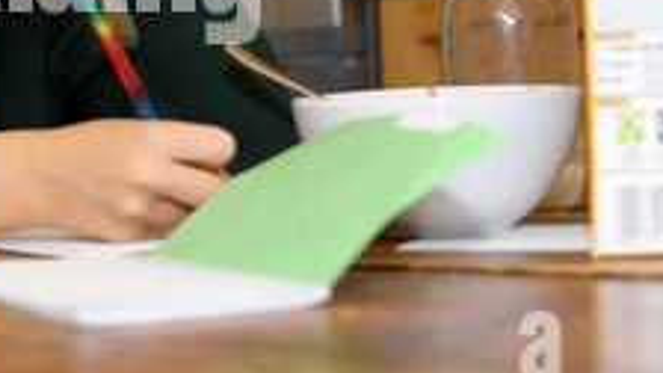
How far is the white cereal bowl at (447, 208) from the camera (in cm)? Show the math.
Endpoints: (298, 134), (579, 122)
Physical span ≈ 13.3 cm
Span in the image = sqrt((579 - 298)^2 + (134 - 122)^2) = 281 px
Focal length ≈ 1610 px
Depth = focal length * physical span / span in the image = 1610 * 13.3 / 281 = 76.2 cm
